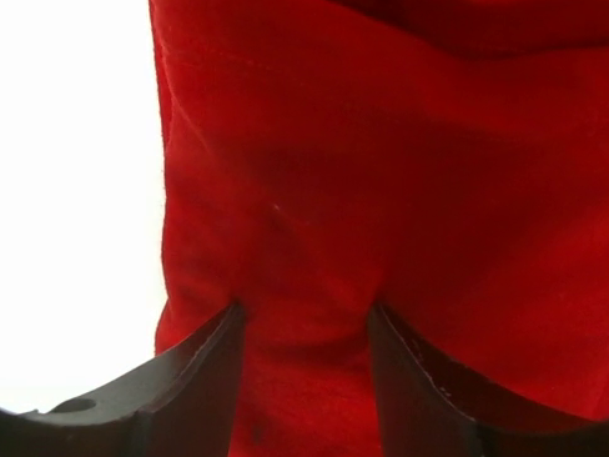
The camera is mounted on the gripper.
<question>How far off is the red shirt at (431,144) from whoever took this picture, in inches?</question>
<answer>About 5.0 inches.</answer>
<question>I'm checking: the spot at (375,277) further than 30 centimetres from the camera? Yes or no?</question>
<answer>No.</answer>
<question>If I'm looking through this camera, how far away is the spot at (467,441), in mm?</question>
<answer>About 57 millimetres.</answer>
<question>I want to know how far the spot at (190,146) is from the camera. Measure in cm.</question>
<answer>About 14.0 centimetres.</answer>
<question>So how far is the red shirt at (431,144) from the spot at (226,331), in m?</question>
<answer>About 0.070 metres.</answer>
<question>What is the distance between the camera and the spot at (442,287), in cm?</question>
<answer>About 14.5 centimetres.</answer>
